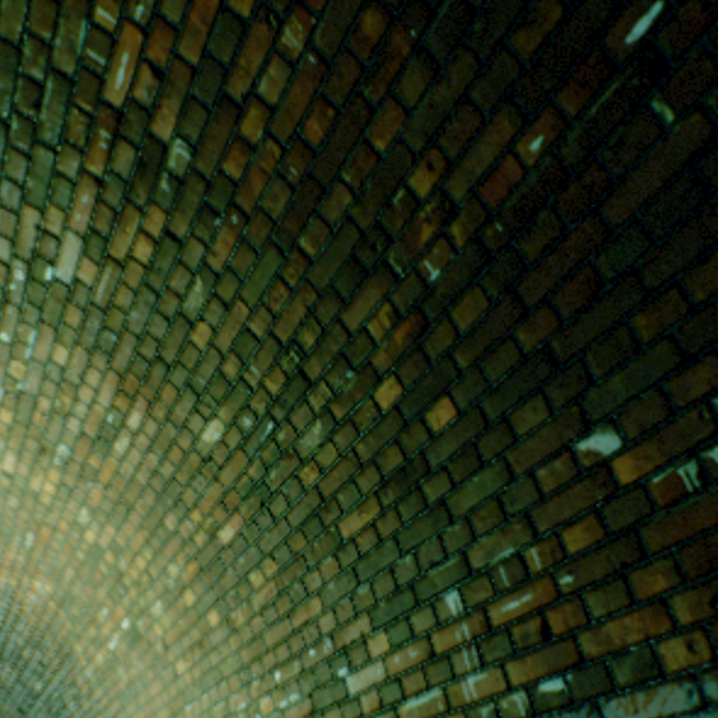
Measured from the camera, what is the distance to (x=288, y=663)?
341 cm

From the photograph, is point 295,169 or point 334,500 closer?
point 295,169

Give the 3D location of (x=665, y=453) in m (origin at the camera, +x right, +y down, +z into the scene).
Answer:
(0.74, 0.24, 1.92)

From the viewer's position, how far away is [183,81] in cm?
269

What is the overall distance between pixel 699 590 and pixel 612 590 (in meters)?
0.25

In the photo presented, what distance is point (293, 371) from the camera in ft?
9.99

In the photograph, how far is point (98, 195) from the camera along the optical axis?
3107 mm

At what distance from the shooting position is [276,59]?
2518 mm

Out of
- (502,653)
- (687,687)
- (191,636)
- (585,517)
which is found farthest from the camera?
(191,636)

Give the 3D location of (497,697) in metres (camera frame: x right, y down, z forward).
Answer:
(0.43, 1.05, 2.30)

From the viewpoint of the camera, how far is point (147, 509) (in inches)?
165

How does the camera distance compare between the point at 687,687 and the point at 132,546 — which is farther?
the point at 132,546

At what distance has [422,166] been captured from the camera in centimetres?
240

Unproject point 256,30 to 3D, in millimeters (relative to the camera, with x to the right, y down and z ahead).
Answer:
(-311, -940, 2499)

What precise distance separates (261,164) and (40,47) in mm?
831

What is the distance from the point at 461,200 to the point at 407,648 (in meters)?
1.52

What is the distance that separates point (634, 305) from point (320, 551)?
170cm

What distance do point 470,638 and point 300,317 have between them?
1.29 metres

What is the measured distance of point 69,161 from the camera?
9.98ft

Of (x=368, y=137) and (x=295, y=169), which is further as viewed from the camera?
(x=295, y=169)

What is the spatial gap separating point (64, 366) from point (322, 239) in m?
1.80

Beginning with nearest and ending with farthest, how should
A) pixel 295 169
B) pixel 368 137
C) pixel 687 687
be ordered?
pixel 687 687 < pixel 368 137 < pixel 295 169

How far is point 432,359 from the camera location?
2.55 meters
